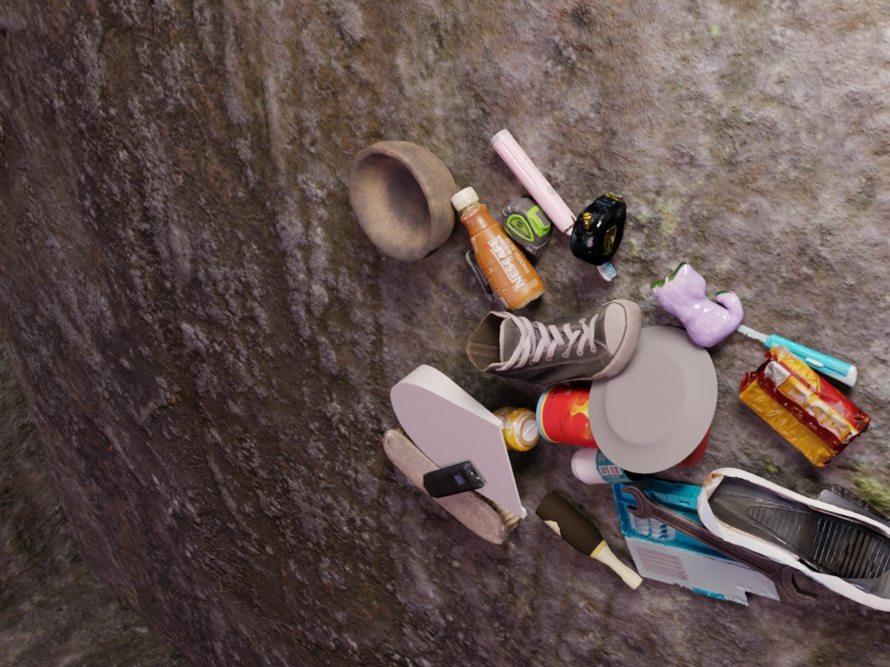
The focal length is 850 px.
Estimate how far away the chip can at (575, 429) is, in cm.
107.9
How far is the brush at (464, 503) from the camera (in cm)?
139.8
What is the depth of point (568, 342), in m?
0.997
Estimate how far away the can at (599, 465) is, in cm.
114.7
